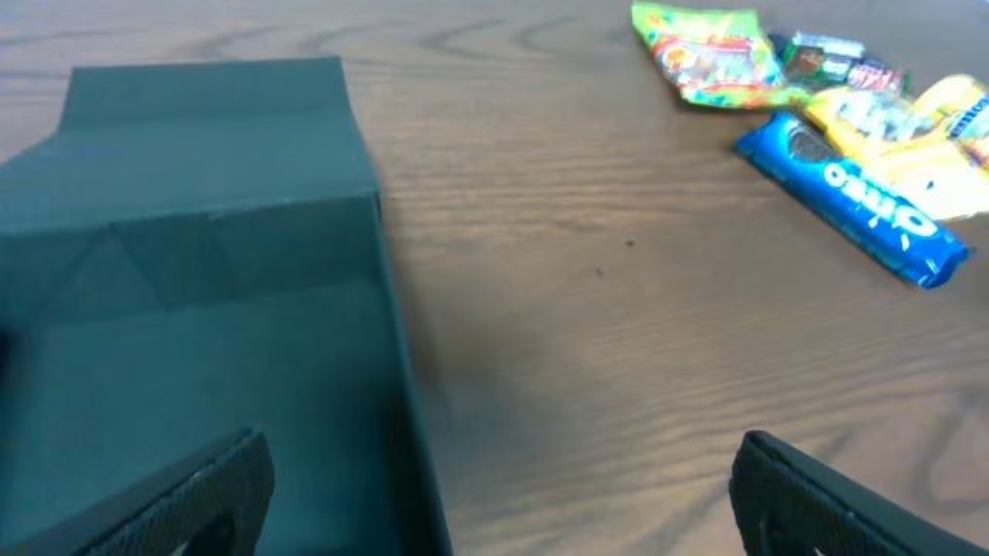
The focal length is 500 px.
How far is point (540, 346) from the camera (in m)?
0.305
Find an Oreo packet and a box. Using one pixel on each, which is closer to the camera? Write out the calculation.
Oreo packet: at (912, 244), depth ~ 36.3 cm
Box: at (201, 318), depth ~ 28.0 cm
Compare the depths: 28.0 < 36.3
Closer to the camera: box
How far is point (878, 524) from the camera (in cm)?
6.1
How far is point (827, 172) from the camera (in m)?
0.391
